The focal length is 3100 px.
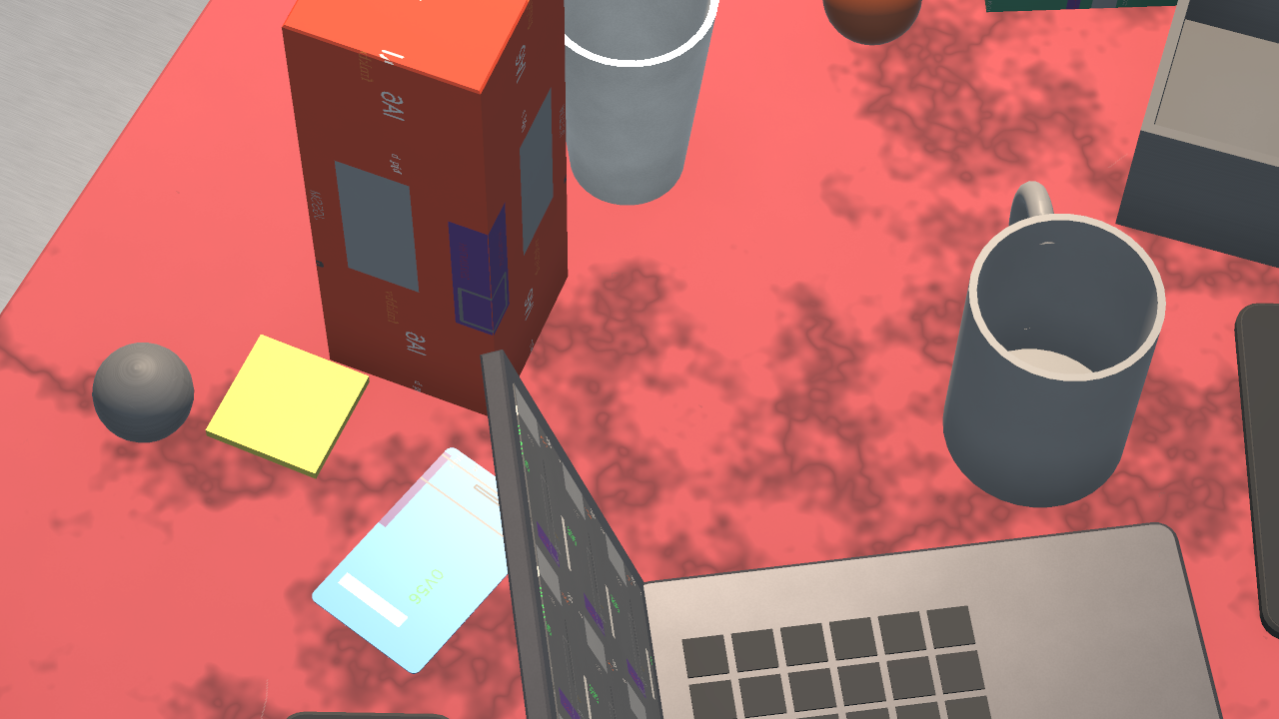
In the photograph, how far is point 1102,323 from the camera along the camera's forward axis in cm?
122.4

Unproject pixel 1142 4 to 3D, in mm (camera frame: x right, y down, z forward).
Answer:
(219, -155, 1351)

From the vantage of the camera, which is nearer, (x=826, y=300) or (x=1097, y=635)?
(x=1097, y=635)

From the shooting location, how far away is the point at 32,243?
2.323 meters

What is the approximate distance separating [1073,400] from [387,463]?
0.275 m

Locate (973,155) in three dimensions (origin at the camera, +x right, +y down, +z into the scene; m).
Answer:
(0.141, -0.086, 1.313)

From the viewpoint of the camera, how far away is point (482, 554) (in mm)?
1214

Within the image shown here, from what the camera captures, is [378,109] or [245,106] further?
[245,106]

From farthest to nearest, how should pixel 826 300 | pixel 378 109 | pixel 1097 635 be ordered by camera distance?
pixel 826 300 > pixel 1097 635 > pixel 378 109

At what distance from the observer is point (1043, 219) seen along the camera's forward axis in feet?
3.861

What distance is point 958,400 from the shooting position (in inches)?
47.49

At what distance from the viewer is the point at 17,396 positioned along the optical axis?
4.094ft

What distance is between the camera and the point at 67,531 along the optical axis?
121.8 cm

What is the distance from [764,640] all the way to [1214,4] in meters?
0.359

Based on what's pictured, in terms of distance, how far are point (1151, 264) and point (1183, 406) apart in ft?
0.344

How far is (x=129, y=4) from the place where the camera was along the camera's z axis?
243.5cm

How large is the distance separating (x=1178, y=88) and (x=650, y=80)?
0.844 ft
